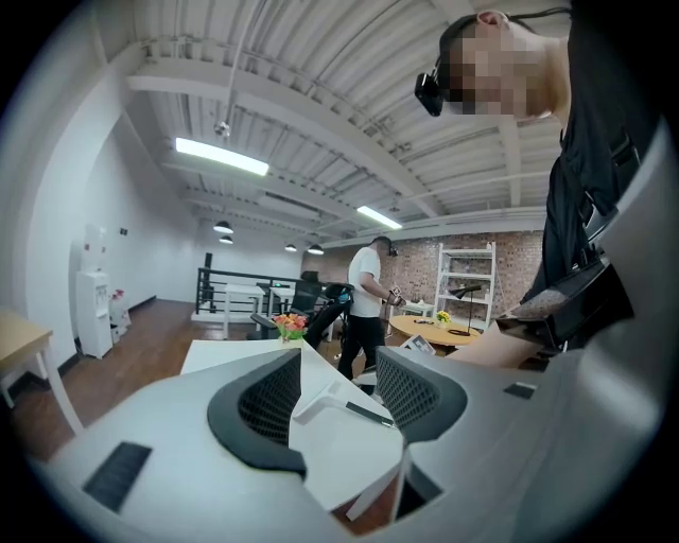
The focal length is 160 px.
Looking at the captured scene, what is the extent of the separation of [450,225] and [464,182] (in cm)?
121.9

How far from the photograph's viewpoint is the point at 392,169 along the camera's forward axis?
1.938 metres

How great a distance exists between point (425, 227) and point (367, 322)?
347.7cm

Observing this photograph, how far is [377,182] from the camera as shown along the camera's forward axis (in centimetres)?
274.6

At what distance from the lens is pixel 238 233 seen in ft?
17.347

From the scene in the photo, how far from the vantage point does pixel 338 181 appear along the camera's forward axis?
2.887 m

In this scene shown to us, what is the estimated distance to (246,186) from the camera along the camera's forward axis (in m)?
3.216

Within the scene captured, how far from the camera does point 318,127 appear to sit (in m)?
1.306

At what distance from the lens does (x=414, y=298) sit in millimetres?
3741

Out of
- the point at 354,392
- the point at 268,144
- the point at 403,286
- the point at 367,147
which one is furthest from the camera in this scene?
the point at 403,286

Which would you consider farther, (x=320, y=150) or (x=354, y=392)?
(x=320, y=150)

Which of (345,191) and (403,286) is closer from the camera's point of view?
(345,191)

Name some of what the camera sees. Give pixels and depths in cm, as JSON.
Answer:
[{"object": "squeegee", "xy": [335, 401], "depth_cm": 42.6}]

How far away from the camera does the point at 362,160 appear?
1.765m

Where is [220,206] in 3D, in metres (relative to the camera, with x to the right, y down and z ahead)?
(-3.308, -1.775, 3.723)

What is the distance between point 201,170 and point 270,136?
150.1cm

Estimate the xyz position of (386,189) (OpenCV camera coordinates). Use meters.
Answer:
(0.962, -1.599, 2.922)

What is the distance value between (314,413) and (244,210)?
200.81 inches
